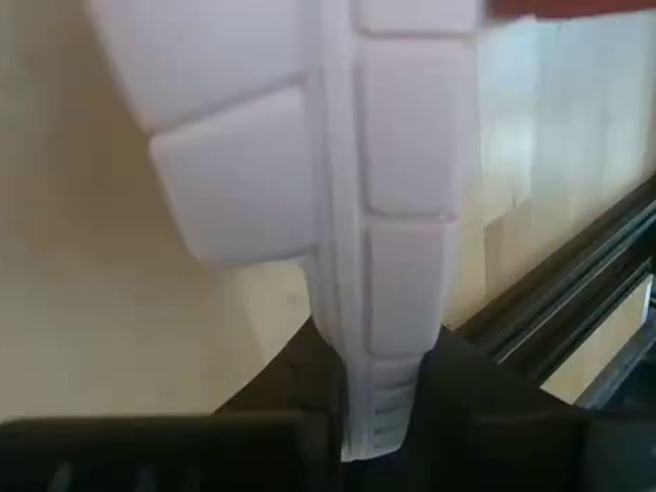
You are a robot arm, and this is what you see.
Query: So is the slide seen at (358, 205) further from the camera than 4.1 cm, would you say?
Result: Yes.
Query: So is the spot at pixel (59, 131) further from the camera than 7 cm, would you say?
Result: Yes.
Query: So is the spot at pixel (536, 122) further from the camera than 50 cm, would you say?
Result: No.
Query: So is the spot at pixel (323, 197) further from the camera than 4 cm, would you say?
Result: Yes.
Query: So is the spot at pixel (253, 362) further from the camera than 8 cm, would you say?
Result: Yes.
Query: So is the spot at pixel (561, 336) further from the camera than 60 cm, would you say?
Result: No.
